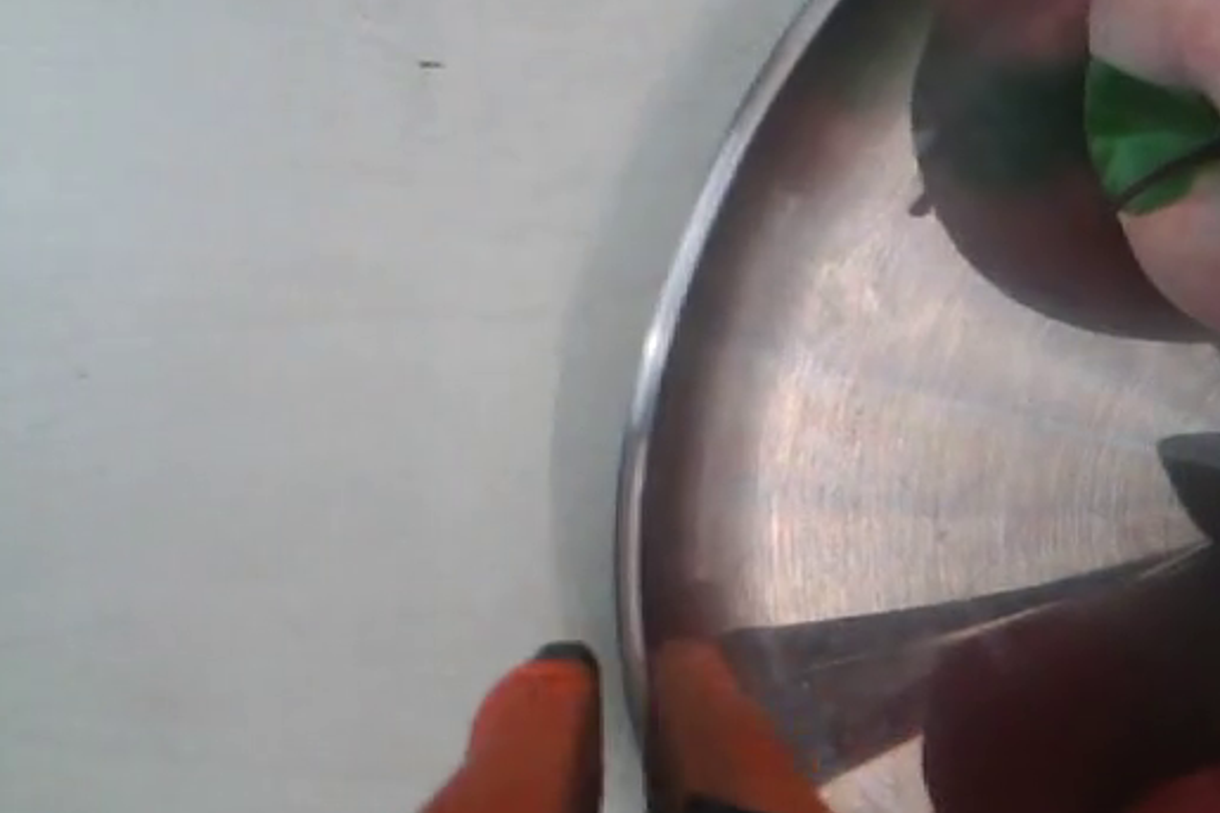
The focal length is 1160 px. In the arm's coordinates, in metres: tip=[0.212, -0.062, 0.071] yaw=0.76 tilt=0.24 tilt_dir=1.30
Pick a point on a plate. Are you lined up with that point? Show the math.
Plate: pixel (861, 446)
Spot straight below the gripper: (539, 517)
Offset right in the picture: about 0.046 m
Offset up in the picture: about 0.014 m
Picture right, in the arm's axes = (cos(yaw), sin(yaw)) = (cos(0.76), sin(0.76)) = (0.725, 0.689)
Picture up, in the arm's axes = (-sin(yaw), cos(yaw)) = (-0.689, 0.725)
Move = offset right * picture right + offset up * picture up = 0.046 * (0.725, 0.689) + 0.014 * (-0.689, 0.725) = (0.024, 0.042) m
Target = tip + move = (0.212, -0.062) + (0.024, 0.042) = (0.236, -0.020) m
Length of the move = sqrt(0.024^2 + 0.042^2) = 0.048 m
Lined up (within 0.02 m)? 0.048 >= 0.02, so no
